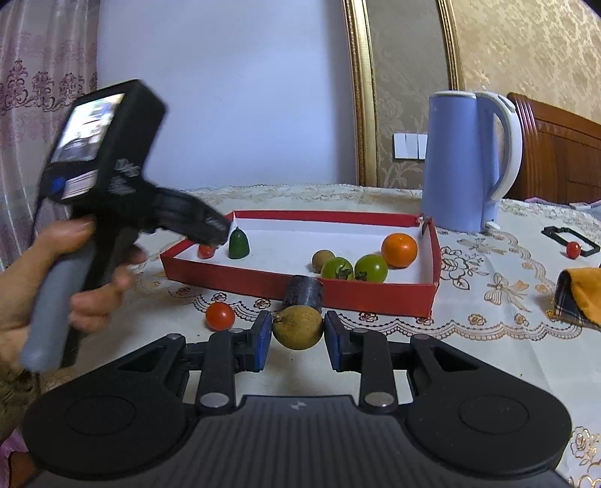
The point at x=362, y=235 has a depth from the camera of 16 inches.
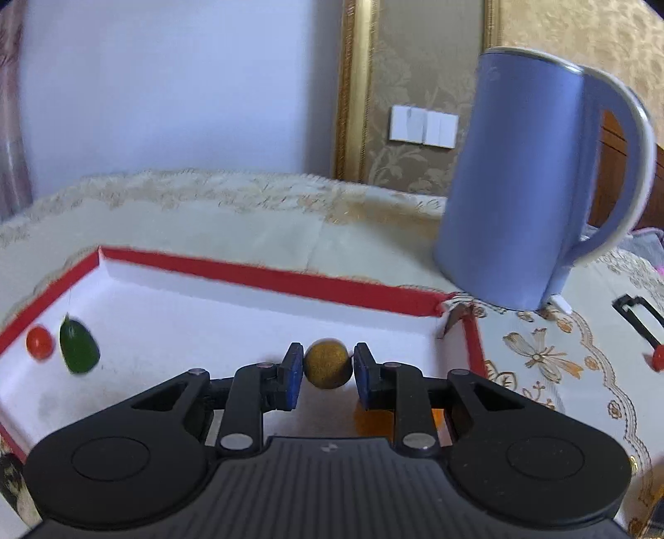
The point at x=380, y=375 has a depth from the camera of 4 inches.
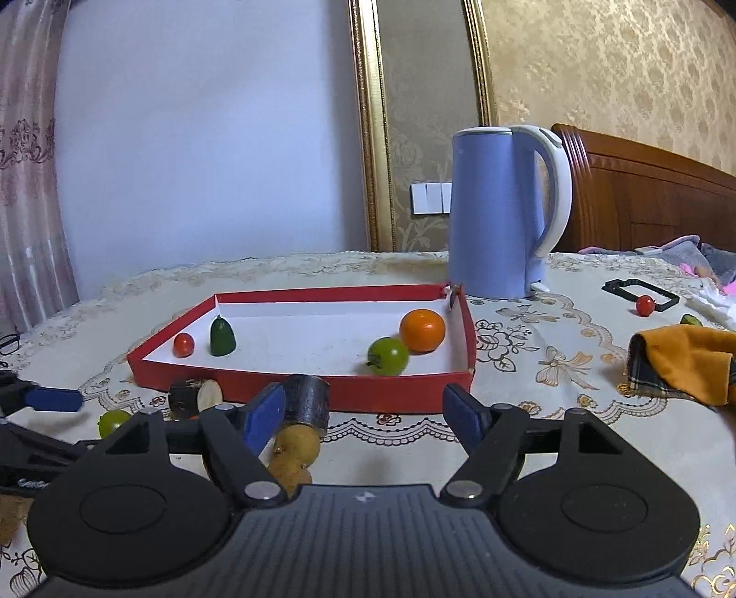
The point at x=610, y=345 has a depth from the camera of 11 inches.
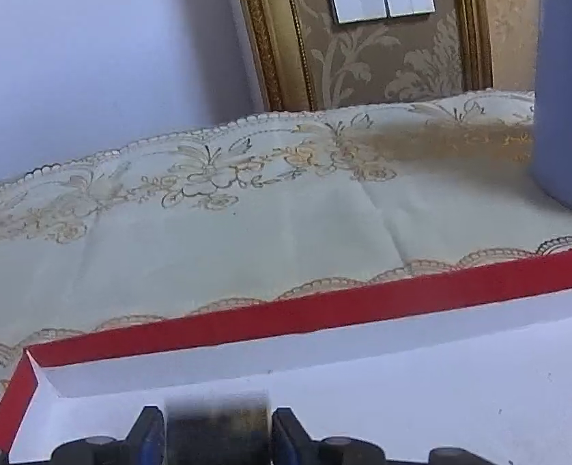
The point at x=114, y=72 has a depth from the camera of 30 inches.
